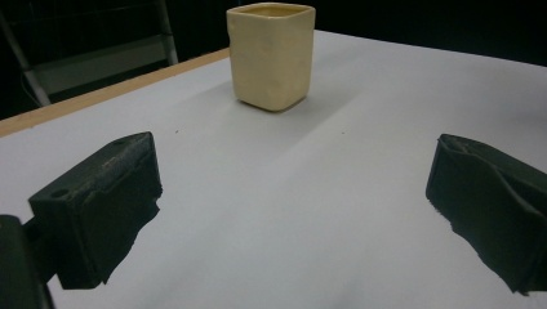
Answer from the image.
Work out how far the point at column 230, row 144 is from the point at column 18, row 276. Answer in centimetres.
25.0 cm
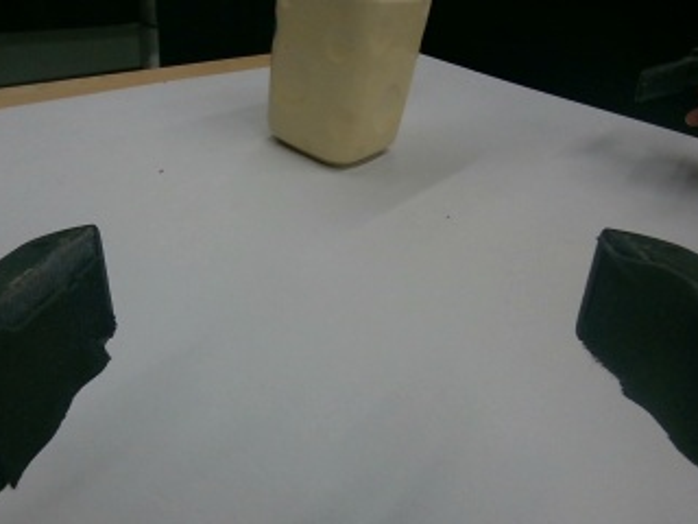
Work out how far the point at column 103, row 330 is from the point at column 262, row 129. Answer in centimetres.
31.5 cm
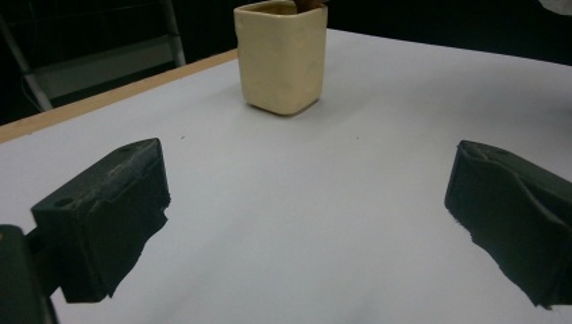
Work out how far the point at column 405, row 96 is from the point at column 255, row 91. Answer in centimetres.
20.0 cm
